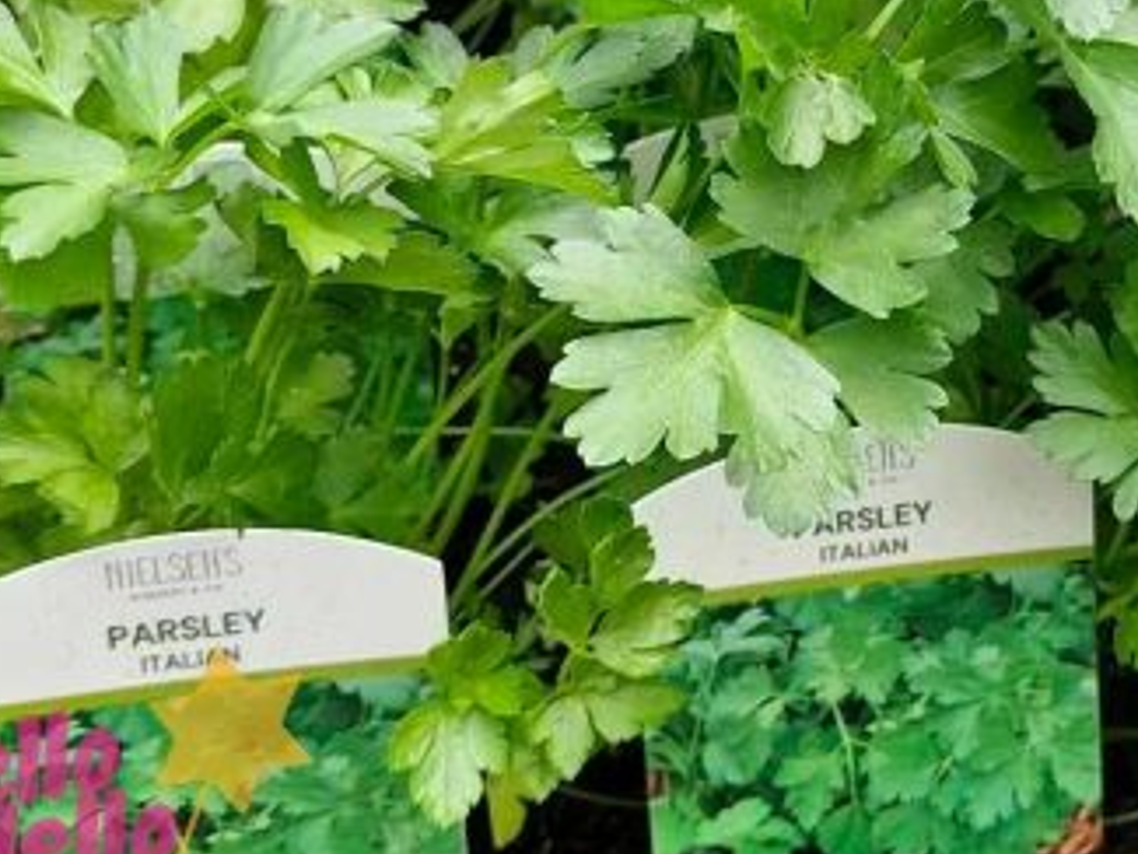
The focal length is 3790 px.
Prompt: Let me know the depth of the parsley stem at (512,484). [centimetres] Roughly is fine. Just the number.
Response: 63

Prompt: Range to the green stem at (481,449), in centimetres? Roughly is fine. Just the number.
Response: 63

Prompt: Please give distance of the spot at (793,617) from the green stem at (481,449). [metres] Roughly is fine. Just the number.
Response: 0.06

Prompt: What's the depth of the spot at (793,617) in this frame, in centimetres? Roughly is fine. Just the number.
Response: 62

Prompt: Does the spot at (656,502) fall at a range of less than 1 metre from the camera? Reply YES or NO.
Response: YES.

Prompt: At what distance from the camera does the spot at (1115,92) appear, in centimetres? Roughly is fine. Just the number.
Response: 59

